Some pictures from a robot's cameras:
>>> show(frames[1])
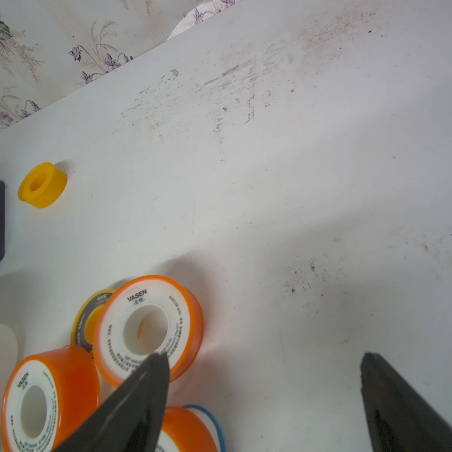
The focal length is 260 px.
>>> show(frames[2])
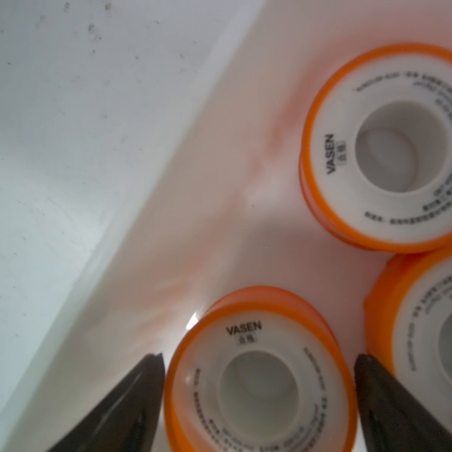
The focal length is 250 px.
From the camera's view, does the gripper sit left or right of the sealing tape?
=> Left.
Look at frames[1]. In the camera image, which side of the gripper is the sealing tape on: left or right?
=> Left.
